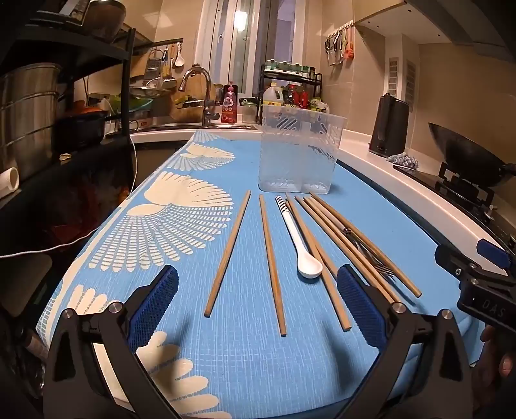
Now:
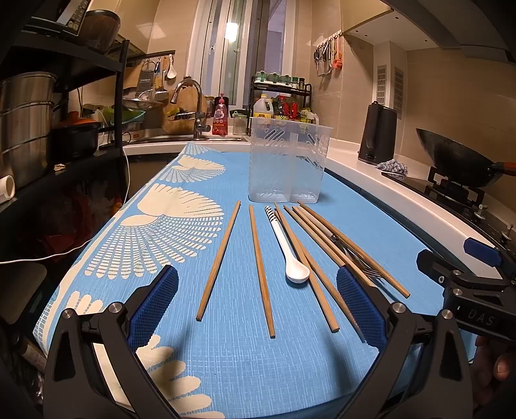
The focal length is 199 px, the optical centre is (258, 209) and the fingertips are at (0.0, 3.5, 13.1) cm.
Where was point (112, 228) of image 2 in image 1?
[117, 218]
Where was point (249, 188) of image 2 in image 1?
[259, 177]
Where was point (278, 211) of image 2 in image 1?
[289, 201]
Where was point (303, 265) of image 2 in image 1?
[315, 259]
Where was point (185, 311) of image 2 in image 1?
[193, 307]
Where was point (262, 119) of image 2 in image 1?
[272, 107]
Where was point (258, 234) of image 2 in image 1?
[269, 225]
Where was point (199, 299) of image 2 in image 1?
[207, 294]
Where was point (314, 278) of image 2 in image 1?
[327, 274]
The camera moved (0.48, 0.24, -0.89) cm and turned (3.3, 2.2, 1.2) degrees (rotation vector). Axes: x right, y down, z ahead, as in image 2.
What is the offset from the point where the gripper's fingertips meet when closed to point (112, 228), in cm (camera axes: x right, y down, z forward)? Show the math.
Same point in image 1: (117, 218)
Lens distortion: too large to triangulate
Depth ≈ 22.3 cm
Right of the camera ≈ -20.5 cm
Down from the camera ≈ 2.5 cm
Offset = (right, down, depth) - fingertips = (-20.5, 2.5, 22.3) - (0.0, 3.5, 13.1) = (-20.5, -1.0, 9.2) cm
If I closed now, would that point be between the fingertips? no
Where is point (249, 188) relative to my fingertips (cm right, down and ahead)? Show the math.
Same point in image 1: (259, 177)
Lens distortion: small
With the camera's turn undone = (259, 177) rotated by (-3.3, -2.2, -1.2) degrees = (251, 189)
Disparity in x = 251 - 249 = 2 px, too small to triangulate
Depth ≈ 37.3 cm
Right of the camera = (x - centre x) × depth / focal length = (249 - 258) × 37.3 / 199 = -1.7 cm
Down from the camera = (y - centre y) × depth / focal length = (188 - 209) × 37.3 / 199 = -3.9 cm
Offset = (right, down, depth) - fingertips = (-1.7, -3.9, 37.3) - (0.0, 3.5, 13.1) = (-1.7, -7.4, 24.2) cm
If I closed now, would that point be between the fingertips? no
